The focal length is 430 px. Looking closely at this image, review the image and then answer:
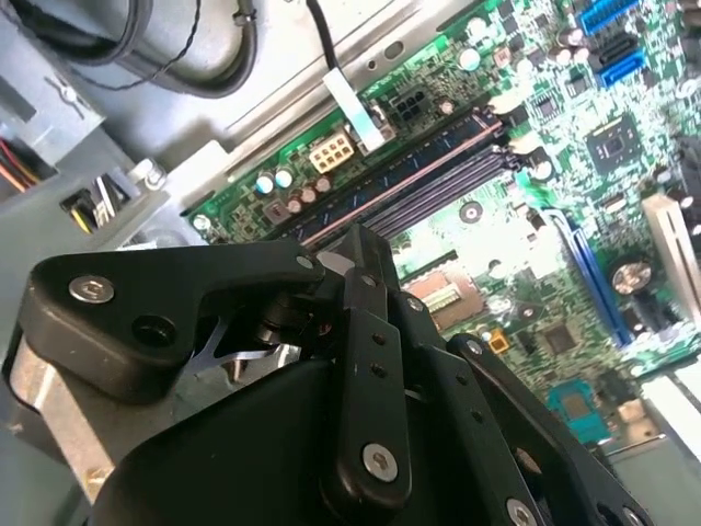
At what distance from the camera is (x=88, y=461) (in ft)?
0.202

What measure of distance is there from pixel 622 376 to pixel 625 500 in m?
0.224

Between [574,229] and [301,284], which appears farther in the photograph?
[574,229]

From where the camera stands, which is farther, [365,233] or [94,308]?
[365,233]

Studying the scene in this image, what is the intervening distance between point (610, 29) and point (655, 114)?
0.153 feet

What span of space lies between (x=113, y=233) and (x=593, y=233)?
0.751 ft

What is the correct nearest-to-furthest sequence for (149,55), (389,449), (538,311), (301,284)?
(389,449)
(301,284)
(149,55)
(538,311)

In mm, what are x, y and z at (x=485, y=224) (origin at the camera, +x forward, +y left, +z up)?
(224, -70, 20)

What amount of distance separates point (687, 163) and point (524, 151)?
0.080 metres

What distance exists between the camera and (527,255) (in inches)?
9.16

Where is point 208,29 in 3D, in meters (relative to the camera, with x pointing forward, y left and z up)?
(0.194, 0.064, 0.105)

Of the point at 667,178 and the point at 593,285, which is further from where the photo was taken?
the point at 593,285

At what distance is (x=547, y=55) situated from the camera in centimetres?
18.3

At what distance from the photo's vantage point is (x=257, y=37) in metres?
0.195

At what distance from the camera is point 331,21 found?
19.2 cm

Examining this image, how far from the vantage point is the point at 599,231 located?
0.740 ft

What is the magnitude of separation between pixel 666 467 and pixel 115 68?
0.345m

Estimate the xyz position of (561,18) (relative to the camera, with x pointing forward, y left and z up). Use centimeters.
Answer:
(17.7, -8.8, 10.1)

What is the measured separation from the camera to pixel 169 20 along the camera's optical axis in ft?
0.627

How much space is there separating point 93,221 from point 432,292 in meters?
0.174

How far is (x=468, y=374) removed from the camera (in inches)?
3.68

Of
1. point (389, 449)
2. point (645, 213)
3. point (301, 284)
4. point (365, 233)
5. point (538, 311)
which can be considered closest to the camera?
point (389, 449)

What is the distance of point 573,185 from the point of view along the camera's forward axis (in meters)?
0.213
